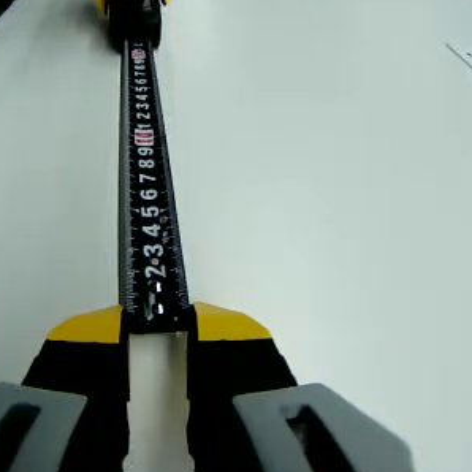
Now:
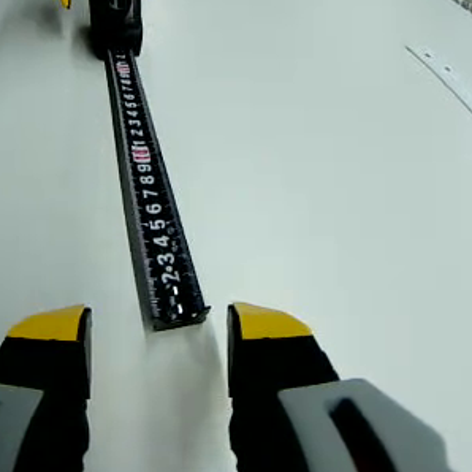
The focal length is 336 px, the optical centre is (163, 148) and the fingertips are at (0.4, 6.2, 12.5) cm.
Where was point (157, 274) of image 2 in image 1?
[140, 267]
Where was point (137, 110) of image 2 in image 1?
[146, 93]
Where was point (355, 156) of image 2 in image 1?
[387, 156]
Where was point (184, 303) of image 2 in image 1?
[166, 303]
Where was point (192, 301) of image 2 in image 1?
[176, 301]
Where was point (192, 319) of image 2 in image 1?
[173, 321]
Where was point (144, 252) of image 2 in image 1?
[129, 240]
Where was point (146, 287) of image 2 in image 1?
[125, 280]
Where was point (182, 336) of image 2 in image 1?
[163, 336]
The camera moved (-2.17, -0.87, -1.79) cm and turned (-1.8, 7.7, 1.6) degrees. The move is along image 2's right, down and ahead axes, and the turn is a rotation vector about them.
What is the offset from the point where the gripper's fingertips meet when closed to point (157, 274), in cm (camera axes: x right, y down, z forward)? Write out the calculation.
Match in image 1: (140, 267)
Lens distortion: small
With the camera's turn undone = (140, 267) rotated by (1.8, -7.7, -1.6) degrees = (98, 258)
Shift in x = 98 − 157 = -59 px
Pixels from centre = 98 − 163 = -65 px
Depth = (focal length × move right − pixels from centre × move ahead) / shift = (336 × (-2.17) − (-65) × (-1.79)) / (-59) = (-729.12 − 116.35) / (-59) = -845.47 / (-59) = 14.3 cm
Right of the camera ≈ -0.2 cm
Down from the camera ≈ 5.7 cm
From the fingertips = (right, down, depth) − fingertips = (-0.2, 5.7, 14.3) − (0.4, 6.2, 12.5) = (-0.6, -0.5, 1.8) cm
Is that point where the fingertips would close? no
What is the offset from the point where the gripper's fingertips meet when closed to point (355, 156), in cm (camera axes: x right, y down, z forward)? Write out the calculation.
Match in image 1: (387, 156)
Lens distortion: too large to triangulate
Estimated depth ≈ 21.3 cm
Right of the camera ≈ 13.8 cm
Down from the camera ≈ 0.6 cm
From the fingertips = (right, down, depth) − fingertips = (13.8, 0.6, 21.3) − (0.4, 6.2, 12.5) = (13.4, -5.6, 8.8) cm
Is that point where the fingertips would close? no
